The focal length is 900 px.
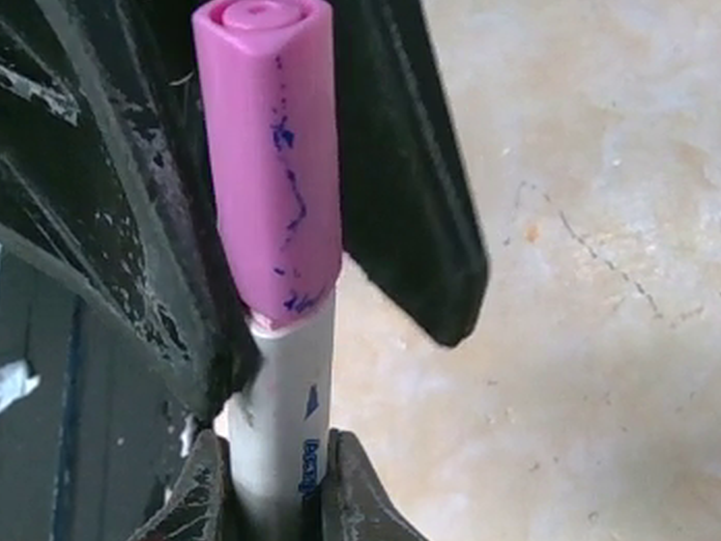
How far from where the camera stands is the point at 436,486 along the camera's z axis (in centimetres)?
27.9

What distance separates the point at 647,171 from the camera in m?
0.29

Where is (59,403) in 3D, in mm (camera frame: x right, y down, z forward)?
(-125, 55, 361)

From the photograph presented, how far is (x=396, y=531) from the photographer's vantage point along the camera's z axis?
100 millimetres

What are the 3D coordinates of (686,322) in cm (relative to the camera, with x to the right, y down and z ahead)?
(9.4, 1.5, 26.3)

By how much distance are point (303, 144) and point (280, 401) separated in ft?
0.10

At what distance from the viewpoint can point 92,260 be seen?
0.367 feet

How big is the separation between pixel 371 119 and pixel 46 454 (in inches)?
11.28

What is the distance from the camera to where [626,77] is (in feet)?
1.00

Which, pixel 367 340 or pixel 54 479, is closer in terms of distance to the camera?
pixel 367 340

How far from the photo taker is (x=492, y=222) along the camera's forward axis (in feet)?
1.01

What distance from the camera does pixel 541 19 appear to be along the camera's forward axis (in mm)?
330

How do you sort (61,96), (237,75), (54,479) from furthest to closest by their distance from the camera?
(54,479) → (61,96) → (237,75)

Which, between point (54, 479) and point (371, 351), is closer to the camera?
point (371, 351)

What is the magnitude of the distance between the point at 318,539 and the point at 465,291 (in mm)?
37

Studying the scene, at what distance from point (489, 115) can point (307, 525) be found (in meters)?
0.23

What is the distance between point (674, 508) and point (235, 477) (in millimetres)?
172

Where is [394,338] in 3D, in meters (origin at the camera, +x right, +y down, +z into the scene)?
(0.011, 0.024, 0.307)

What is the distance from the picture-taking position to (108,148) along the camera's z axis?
0.10 metres

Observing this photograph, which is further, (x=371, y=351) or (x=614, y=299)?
(x=371, y=351)

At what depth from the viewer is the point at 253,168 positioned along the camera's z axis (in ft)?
0.27

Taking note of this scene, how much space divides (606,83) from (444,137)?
21.2 cm

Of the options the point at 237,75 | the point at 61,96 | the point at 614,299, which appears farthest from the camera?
the point at 614,299
